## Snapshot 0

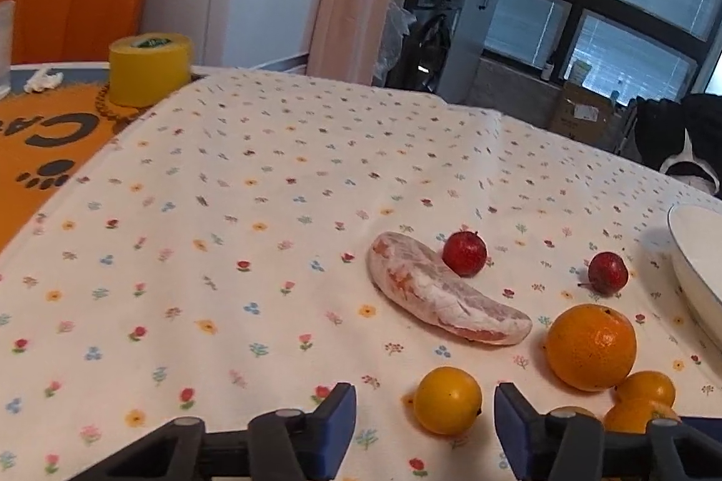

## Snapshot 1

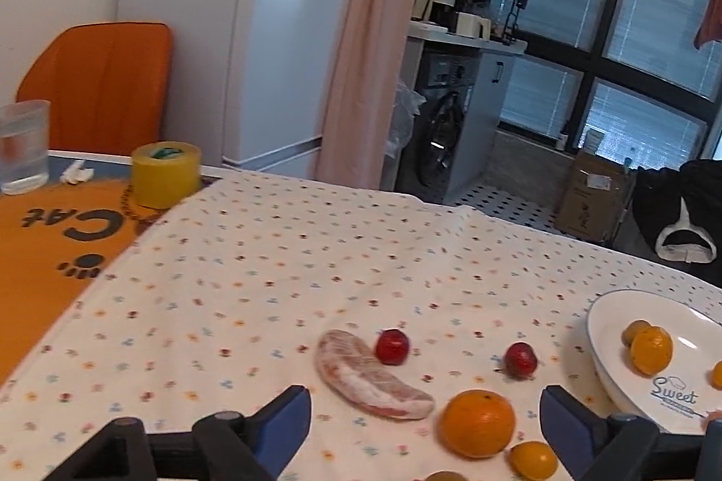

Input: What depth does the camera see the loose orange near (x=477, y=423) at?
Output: 25.6 cm
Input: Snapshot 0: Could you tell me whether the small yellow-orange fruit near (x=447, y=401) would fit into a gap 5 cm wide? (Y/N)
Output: Y
